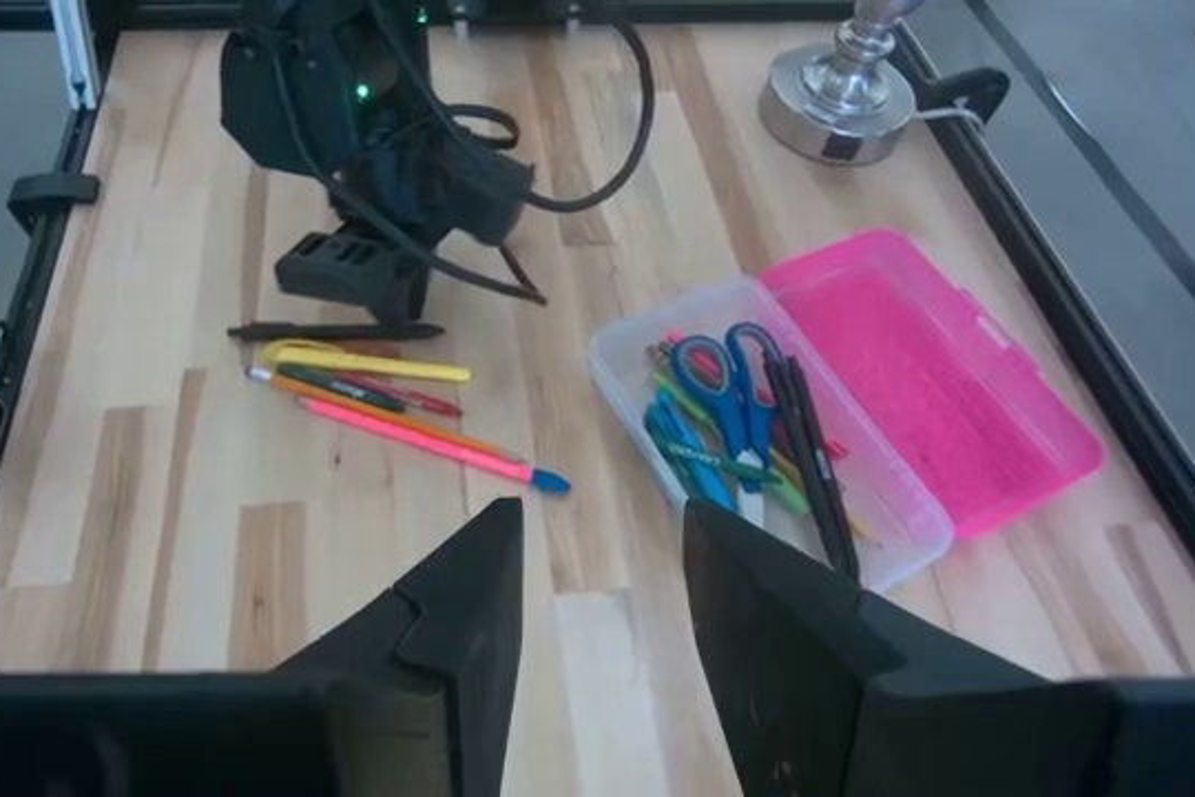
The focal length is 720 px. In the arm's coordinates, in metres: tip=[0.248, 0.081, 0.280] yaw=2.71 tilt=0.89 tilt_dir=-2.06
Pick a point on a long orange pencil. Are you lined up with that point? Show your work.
Long orange pencil: at (262, 375)
Going straight down, the gripper lands at: (513, 738)
Gap right in the image ≈ -0.168 m
Gap up in the image ≈ 0.213 m
Image right, in the arm's axes = (cos(yaw), sin(yaw)) = (cos(2.71), sin(2.71)) = (-0.908, 0.418)
Image up, in the arm's axes = (-sin(yaw), cos(yaw)) = (-0.418, -0.908)
Move = gap right × image right + gap up × image up = -0.168 × (-0.908, 0.418) + 0.213 × (-0.418, -0.908) = (0.064, -0.264) m
Target = tip + move = (0.248, 0.081) + (0.064, -0.264) = (0.312, -0.183) m
Length of the move = √(0.064² + (-0.264)²) = 0.272 m
Lined up (within 0.02 m)? 0.272 ≥ 0.02, so no
